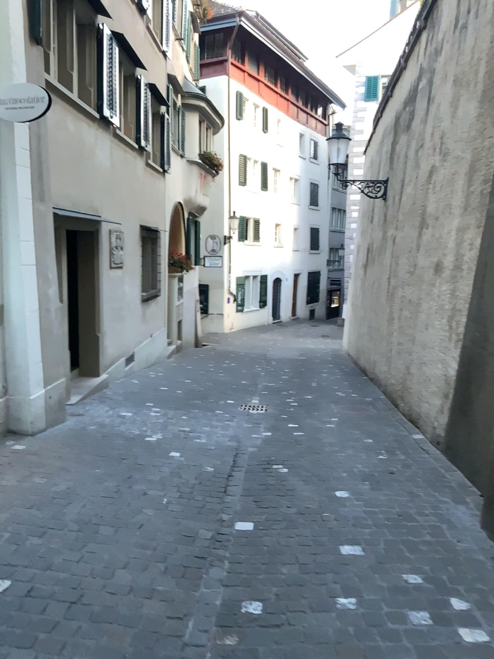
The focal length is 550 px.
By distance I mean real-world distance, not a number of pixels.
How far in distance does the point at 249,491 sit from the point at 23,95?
3.54 metres

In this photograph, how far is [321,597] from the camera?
93.2 inches

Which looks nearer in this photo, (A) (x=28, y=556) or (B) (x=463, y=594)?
(B) (x=463, y=594)

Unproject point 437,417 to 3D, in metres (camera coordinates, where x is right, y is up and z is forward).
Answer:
(1.61, -0.80, 4.62)

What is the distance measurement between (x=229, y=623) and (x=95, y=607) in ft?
1.80

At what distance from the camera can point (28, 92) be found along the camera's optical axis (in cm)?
445

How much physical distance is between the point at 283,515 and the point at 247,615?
106cm

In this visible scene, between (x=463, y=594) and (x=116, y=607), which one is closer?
(x=116, y=607)

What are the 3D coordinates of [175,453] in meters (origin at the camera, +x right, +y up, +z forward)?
(-0.58, -1.07, 4.48)

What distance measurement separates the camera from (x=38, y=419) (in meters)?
4.75

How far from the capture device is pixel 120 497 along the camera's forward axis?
3436 mm

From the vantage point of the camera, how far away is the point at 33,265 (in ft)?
15.8

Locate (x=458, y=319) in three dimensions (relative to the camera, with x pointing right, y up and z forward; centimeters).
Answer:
(174, 2, 450)

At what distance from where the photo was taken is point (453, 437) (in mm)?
4328

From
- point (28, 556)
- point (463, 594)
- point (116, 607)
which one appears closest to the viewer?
point (116, 607)

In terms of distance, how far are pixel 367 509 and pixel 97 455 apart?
82.3 inches

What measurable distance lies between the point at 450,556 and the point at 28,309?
12.2ft

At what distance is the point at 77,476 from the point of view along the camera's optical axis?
3.75 meters

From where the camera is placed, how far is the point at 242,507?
340 cm

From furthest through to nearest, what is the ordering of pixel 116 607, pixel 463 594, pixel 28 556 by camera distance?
pixel 28 556
pixel 463 594
pixel 116 607

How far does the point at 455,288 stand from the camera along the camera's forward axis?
4.66m

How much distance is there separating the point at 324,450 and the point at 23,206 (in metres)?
3.26
